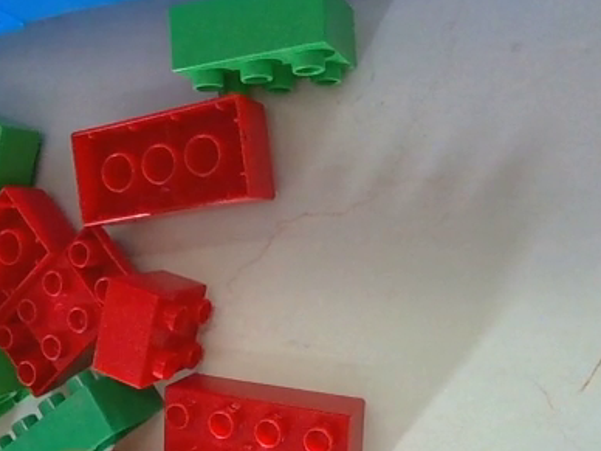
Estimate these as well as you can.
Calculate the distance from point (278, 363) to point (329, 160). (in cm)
They're about 7.0 centimetres apart.

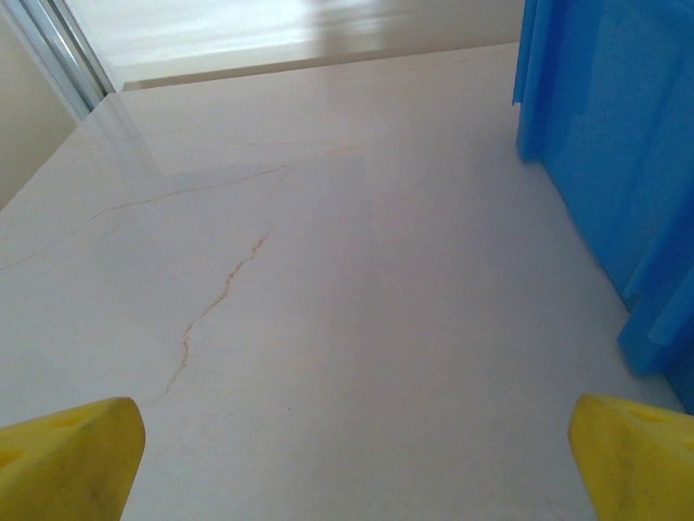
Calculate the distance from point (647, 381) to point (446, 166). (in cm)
They're about 15.6 centimetres apart.

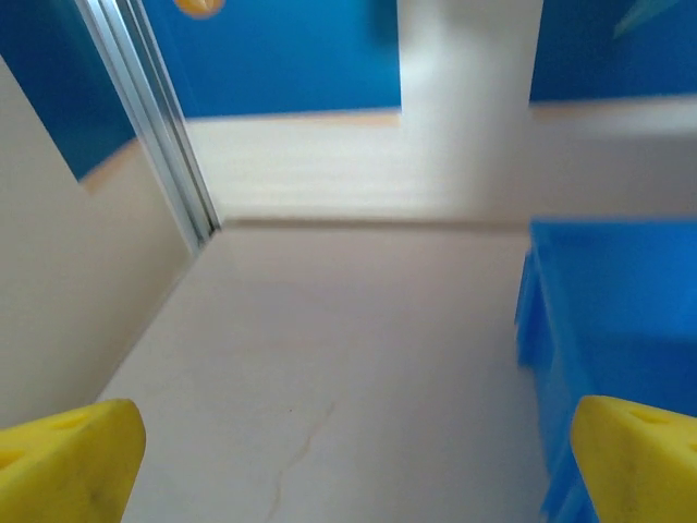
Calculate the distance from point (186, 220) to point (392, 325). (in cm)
They're about 31.5 centimetres apart.

